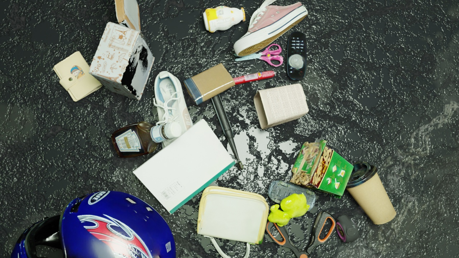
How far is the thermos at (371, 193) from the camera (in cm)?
81.0
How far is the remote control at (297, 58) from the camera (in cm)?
88.7
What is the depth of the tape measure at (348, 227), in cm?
80.6
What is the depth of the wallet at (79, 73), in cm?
86.1
